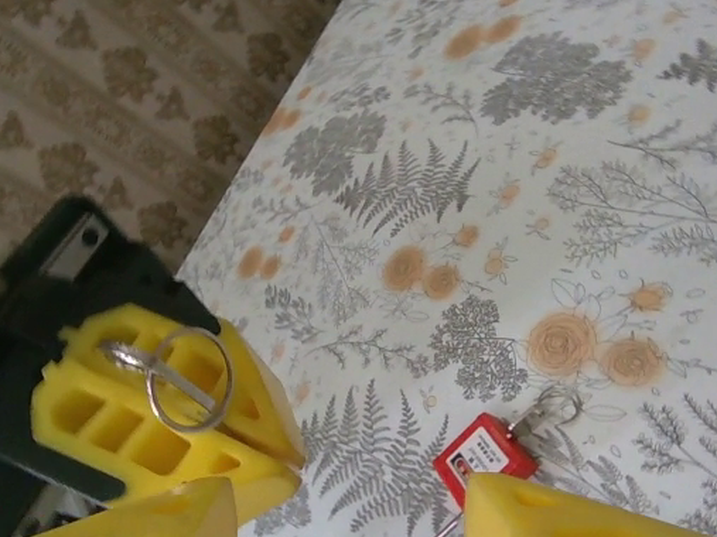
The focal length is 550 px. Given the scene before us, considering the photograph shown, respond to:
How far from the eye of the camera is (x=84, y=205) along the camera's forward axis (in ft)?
0.562

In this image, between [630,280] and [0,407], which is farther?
[630,280]

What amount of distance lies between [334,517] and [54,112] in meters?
0.566

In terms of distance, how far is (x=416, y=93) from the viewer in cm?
54.1

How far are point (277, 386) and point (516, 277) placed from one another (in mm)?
260

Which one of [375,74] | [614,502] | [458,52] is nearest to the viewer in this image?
[614,502]

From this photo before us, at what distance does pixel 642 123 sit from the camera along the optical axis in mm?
363

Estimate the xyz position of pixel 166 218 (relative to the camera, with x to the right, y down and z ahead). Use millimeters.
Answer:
(-265, -69, 757)

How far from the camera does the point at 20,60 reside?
0.614 m

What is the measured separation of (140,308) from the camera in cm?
14.2

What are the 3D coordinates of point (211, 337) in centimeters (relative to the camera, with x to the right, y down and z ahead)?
(-3.7, 1.7, 13.7)

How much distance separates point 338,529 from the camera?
0.364 m

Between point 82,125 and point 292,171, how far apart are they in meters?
0.272

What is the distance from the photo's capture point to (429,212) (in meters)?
0.453

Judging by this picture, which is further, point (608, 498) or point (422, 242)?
point (422, 242)

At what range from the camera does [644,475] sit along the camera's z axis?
268 mm

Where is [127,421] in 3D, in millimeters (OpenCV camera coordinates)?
(-54, 36, 127)

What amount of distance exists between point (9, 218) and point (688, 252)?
0.684 meters

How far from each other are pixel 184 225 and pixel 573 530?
761mm

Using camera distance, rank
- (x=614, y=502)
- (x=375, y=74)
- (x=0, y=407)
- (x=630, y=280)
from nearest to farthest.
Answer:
(x=0, y=407) → (x=614, y=502) → (x=630, y=280) → (x=375, y=74)

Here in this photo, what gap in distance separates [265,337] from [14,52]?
17.15 inches

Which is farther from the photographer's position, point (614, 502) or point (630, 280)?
point (630, 280)

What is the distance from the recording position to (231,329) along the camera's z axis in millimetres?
141
